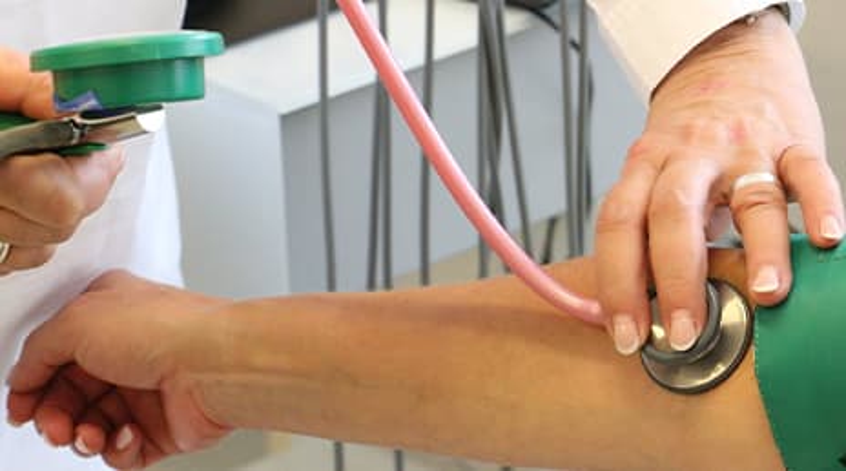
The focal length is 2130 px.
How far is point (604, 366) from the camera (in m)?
0.857
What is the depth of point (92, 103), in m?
0.735
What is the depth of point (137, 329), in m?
0.968
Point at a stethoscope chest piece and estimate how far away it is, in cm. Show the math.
Location: (706, 349)
Endpoints: (657, 382), (748, 307)
Apparent size = √((748 − 657)² + (382 − 307)²) = 118 px
Physical size ≈ 4.5 cm
Distance from the camera = focal length × physical size / apparent size = 2130 × 4.5 / 118 = 81.2 cm
